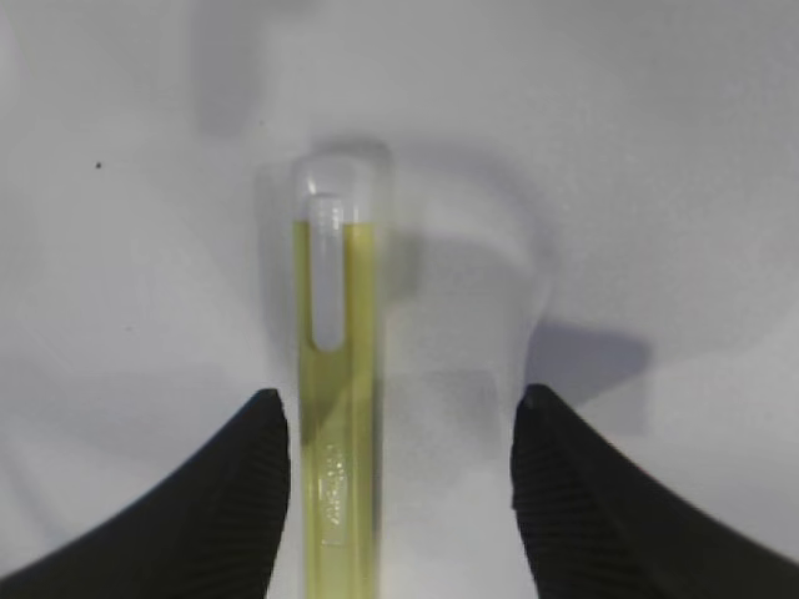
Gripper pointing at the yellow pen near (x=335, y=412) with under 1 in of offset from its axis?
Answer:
Yes.
